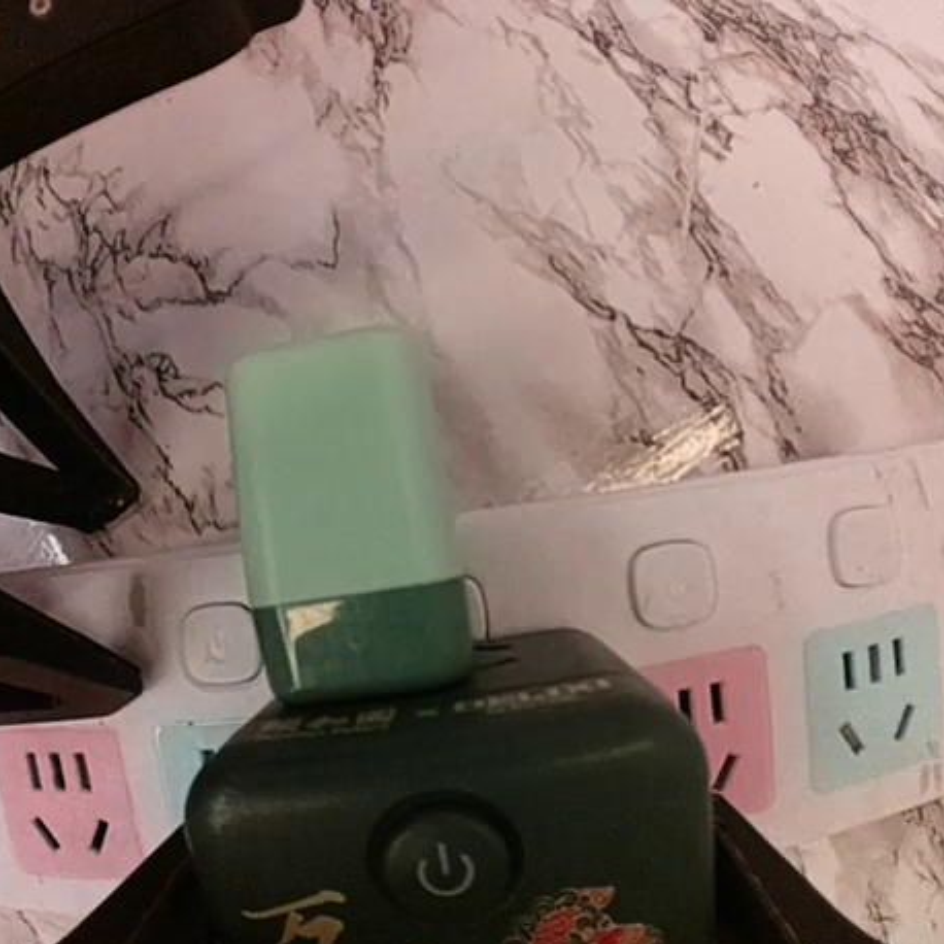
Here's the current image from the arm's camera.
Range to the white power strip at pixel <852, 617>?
0.122 meters
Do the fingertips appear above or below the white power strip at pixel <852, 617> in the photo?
Below
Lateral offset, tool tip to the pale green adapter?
Left 0.012 meters
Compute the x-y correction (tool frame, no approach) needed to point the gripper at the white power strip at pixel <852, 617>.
Right 0.080 meters, up 0.011 meters
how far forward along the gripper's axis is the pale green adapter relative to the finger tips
0.011 meters
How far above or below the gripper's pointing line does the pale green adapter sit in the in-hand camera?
Up 0.048 meters
